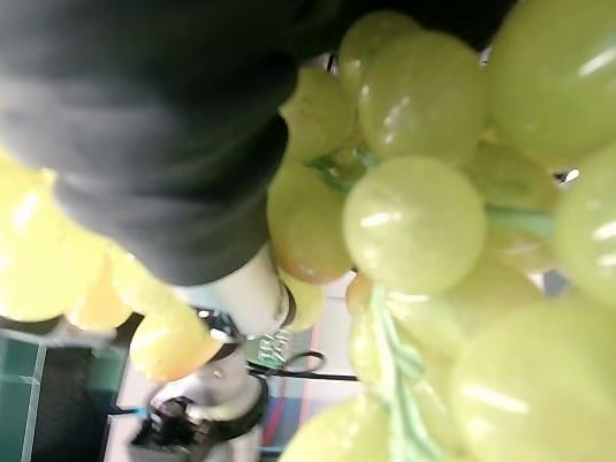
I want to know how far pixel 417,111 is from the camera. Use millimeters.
roughly 71 mm
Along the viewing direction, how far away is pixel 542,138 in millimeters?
roughly 67 mm
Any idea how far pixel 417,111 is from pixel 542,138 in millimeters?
roughly 23 mm
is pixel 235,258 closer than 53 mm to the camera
no
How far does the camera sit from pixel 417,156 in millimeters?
roughly 70 mm
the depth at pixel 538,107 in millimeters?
roughly 64 mm
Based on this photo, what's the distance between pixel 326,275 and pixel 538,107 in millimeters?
roughly 59 mm
